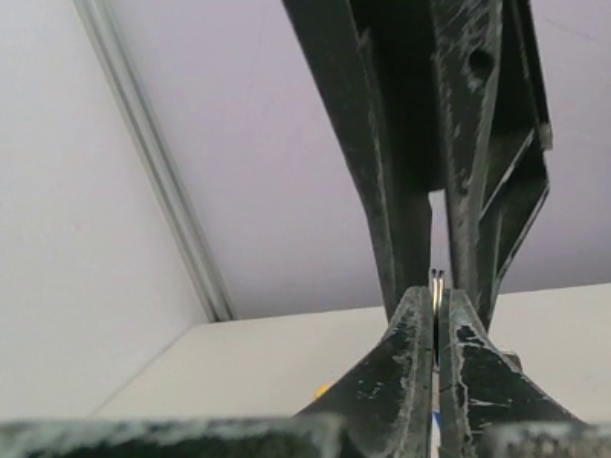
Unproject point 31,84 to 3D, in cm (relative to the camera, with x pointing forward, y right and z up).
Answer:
(85.0, -31.2, 16.9)

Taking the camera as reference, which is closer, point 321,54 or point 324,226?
point 321,54

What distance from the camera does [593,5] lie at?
2.192ft

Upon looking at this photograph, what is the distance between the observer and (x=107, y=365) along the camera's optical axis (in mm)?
888

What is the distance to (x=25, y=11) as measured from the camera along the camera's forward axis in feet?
2.804

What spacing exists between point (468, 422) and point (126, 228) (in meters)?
0.906

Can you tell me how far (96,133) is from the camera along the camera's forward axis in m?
0.924

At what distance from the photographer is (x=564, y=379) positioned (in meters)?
0.578

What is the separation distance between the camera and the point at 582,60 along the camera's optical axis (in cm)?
69.4

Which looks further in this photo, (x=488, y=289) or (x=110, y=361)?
(x=110, y=361)

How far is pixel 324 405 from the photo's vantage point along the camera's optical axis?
8.5cm

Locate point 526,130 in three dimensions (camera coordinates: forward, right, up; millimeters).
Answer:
(211, 73, 33)

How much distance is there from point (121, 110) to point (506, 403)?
0.938 meters

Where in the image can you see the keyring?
[442, 283]

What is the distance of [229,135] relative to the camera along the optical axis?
36.95 inches

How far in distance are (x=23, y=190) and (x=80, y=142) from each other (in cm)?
10.5

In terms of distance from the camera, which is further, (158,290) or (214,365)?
(158,290)

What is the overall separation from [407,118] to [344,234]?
70.9 centimetres
